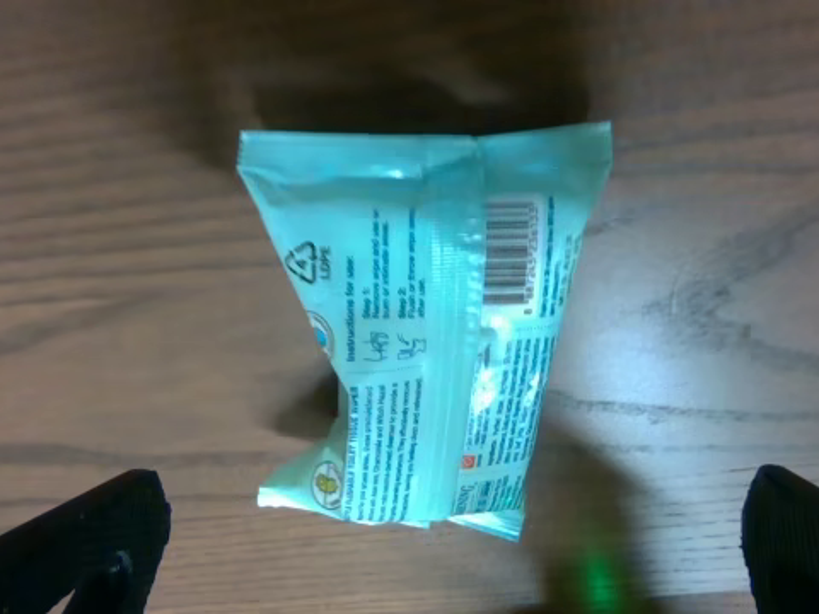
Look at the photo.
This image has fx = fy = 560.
how far forward along the gripper's axis is the blue packet at x=425, y=224 relative to the finger tips
Answer:
About 47 millimeters.
How far do you have to raise or lower the gripper, in its own frame, to point straight at the blue packet at x=425, y=224?
Answer:
Up: 35 millimeters.
